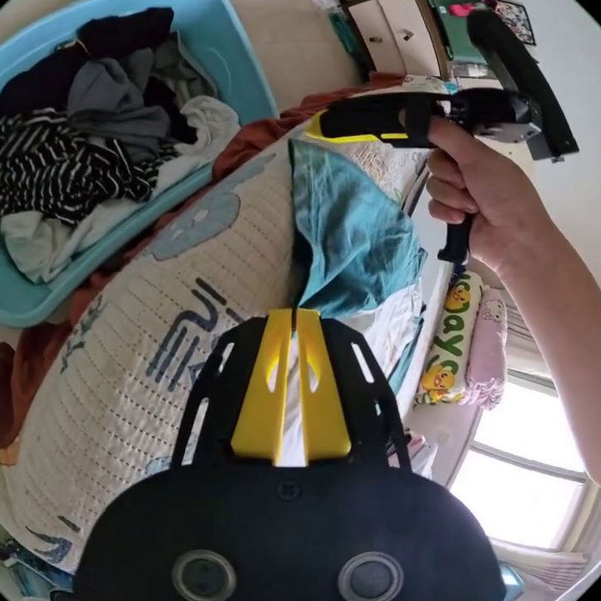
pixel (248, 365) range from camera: 0.09 metres
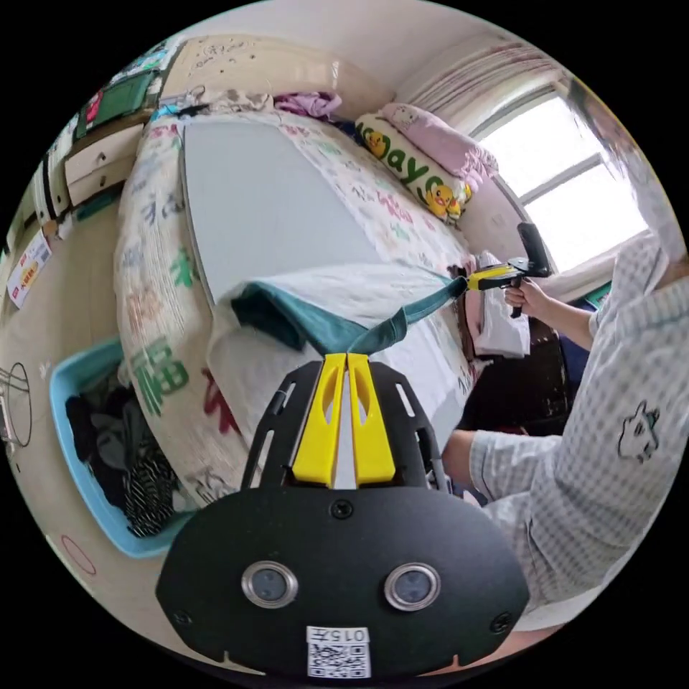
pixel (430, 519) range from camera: 0.04 metres
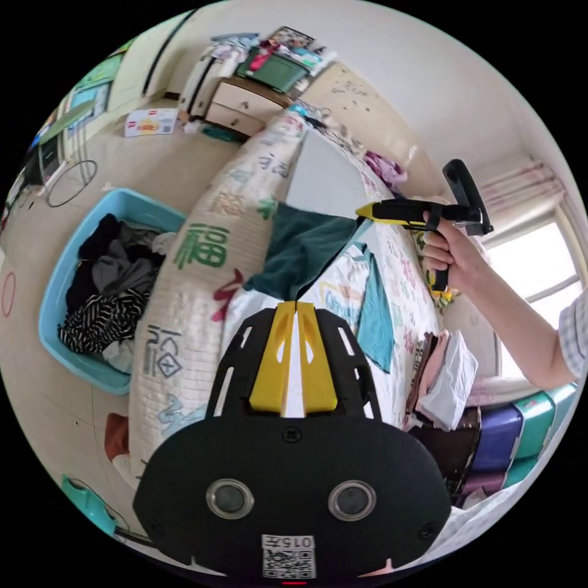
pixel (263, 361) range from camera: 0.08 metres
